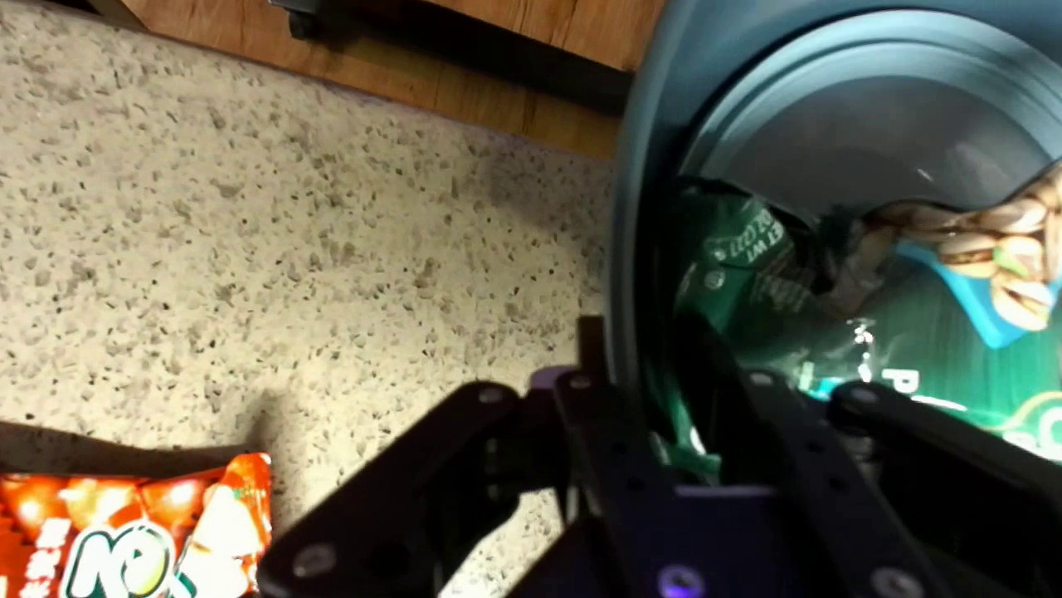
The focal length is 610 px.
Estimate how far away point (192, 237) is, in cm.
22.7
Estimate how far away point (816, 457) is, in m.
0.10
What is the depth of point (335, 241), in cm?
23.7
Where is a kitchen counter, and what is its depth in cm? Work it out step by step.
Position in the image: (333, 250)
Edge pixels: (220, 443), (321, 84)
Apparent span = √((321 - 220)² + (443 - 84)²) = 373 px
Physical span ≈ 14.2 cm
Distance = focal length × physical span / apparent span = 610 × 14.2 / 373 = 23.2 cm
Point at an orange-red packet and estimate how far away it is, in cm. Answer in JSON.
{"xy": [142, 532], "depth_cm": 20.4}
